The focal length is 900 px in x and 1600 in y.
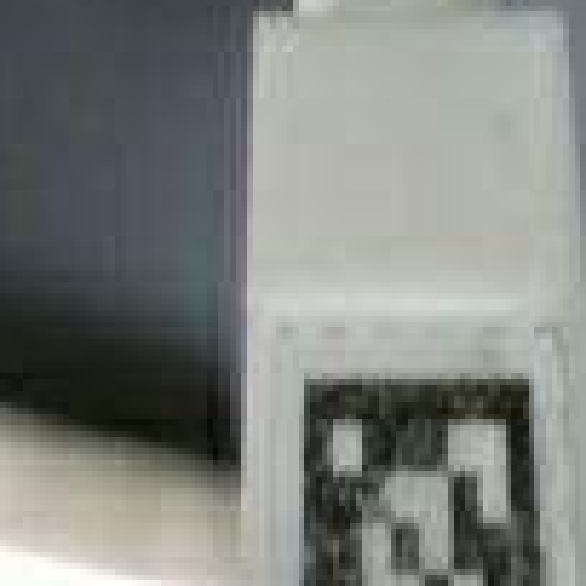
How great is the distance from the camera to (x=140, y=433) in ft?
0.609

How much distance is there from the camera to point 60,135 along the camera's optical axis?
0.172 metres

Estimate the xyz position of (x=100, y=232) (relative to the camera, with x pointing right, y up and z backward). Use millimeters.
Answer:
(-37, 6, -177)

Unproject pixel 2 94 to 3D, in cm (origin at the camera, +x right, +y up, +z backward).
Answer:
(-5.3, 2.0, -17.1)

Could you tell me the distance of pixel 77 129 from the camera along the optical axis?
0.565 ft

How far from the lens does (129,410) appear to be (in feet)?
0.606

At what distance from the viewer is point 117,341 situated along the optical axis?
0.596ft

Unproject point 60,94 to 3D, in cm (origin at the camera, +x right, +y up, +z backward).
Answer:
(-4.3, 2.0, -17.1)

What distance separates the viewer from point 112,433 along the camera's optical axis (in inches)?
7.28

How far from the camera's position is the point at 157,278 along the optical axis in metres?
0.179

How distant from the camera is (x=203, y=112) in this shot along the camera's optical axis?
17.3 centimetres

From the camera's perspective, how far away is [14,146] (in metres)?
0.173
